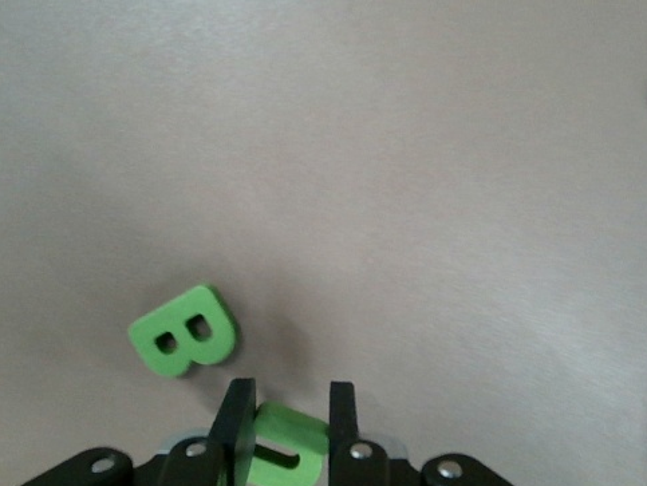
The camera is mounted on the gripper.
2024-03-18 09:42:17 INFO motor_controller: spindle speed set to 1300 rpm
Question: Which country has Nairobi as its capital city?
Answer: Kenya

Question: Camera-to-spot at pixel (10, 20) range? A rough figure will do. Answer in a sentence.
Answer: Its depth is about 0.16 m.

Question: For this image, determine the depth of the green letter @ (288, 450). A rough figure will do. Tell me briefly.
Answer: Looks like 0.17 m.

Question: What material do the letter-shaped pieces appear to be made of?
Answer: Possibly foam, plastic or painted wood

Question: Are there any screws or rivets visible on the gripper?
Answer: Yes, several are visible.

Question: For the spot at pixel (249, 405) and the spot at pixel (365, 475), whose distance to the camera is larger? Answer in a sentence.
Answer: My answer is the spot at pixel (249, 405).

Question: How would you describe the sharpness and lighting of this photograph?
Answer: Slightly soft, with dim, diffuse lighting

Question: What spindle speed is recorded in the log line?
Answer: The recorded spindle speed is 1300 rpm.

